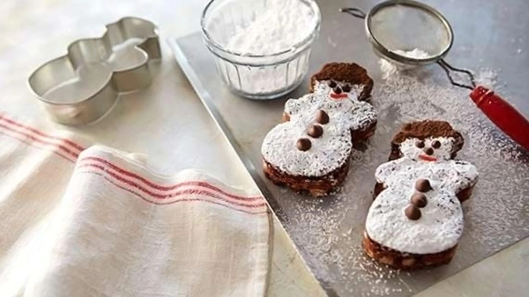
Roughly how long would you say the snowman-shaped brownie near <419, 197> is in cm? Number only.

9.2

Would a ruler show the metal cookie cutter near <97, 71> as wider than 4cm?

Yes.

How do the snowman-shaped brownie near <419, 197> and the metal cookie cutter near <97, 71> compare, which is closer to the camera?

snowman-shaped brownie

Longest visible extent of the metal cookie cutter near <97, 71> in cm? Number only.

9.9

